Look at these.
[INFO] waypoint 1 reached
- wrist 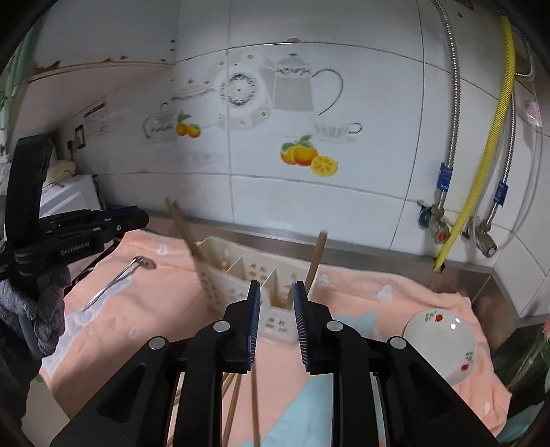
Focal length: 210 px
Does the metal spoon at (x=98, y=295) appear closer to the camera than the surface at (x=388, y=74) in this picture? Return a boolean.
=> false
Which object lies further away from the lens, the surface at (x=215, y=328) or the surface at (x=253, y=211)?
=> surface at (x=253, y=211)
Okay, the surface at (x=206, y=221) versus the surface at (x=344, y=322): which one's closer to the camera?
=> surface at (x=344, y=322)
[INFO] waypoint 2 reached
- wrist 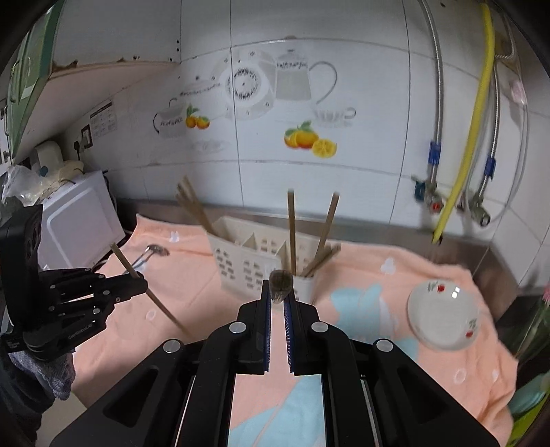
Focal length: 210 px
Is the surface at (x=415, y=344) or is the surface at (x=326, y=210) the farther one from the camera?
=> surface at (x=326, y=210)
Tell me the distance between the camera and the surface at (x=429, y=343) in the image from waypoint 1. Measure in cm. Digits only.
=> 29.1
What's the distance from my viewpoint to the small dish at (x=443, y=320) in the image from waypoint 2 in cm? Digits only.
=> 29.9
